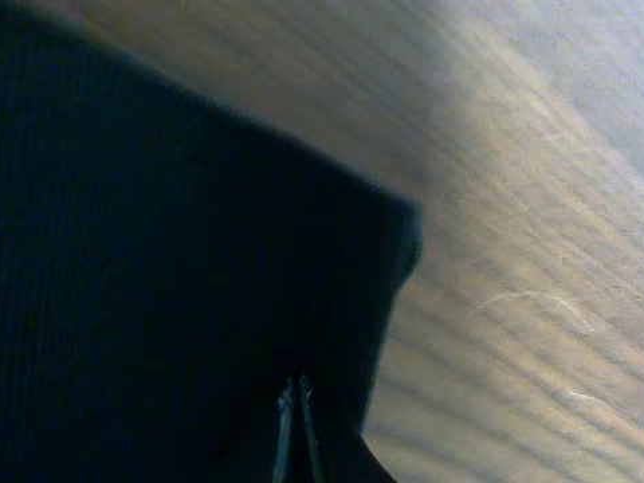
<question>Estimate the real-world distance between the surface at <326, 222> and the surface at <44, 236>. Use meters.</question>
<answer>~0.058 meters</answer>
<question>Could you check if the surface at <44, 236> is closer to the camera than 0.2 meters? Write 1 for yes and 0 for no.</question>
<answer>1</answer>
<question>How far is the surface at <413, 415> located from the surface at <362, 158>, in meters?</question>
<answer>~0.071 meters</answer>
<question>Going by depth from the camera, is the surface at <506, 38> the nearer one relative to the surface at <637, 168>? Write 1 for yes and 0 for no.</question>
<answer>1</answer>
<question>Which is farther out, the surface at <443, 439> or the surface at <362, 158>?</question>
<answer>The surface at <443, 439></answer>
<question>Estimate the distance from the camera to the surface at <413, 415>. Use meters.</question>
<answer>~0.121 meters</answer>
